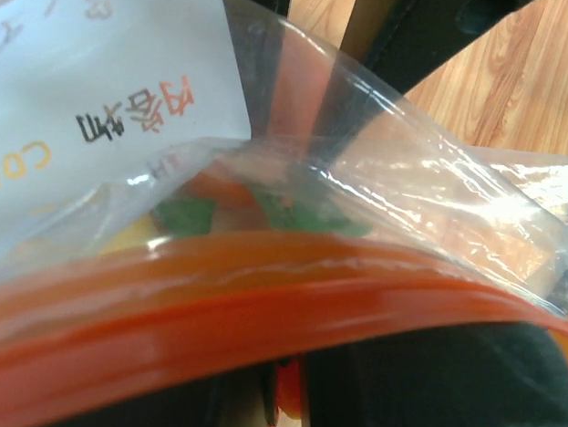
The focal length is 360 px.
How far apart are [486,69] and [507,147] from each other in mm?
55

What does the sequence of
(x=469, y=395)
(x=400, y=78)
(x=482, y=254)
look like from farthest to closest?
(x=482, y=254), (x=400, y=78), (x=469, y=395)

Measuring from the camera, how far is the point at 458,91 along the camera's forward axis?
22.0cm

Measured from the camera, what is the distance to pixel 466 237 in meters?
0.186

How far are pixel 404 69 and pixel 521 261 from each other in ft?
0.522

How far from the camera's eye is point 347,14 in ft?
0.736

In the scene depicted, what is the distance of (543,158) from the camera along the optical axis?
21.6 centimetres

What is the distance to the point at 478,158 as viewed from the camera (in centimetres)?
20.7

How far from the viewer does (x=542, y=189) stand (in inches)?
8.22

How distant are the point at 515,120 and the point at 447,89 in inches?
1.91

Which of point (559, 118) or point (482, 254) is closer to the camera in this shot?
point (482, 254)

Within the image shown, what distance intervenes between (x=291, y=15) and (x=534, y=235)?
19.2 cm

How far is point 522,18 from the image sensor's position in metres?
0.243

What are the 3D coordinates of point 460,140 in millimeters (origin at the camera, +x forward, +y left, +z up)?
(211, -106, 43)

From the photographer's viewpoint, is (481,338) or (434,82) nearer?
(481,338)

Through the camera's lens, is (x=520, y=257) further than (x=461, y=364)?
Yes

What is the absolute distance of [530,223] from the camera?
0.643 ft

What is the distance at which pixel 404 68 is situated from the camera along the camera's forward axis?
76 millimetres

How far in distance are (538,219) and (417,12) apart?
0.609ft

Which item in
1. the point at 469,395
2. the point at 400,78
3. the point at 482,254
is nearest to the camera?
the point at 469,395

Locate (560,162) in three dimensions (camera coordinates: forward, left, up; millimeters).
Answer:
(217, -173, 32)

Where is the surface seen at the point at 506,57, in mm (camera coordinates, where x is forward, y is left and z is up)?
(233, -149, 105)

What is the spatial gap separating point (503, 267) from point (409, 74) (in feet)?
0.496
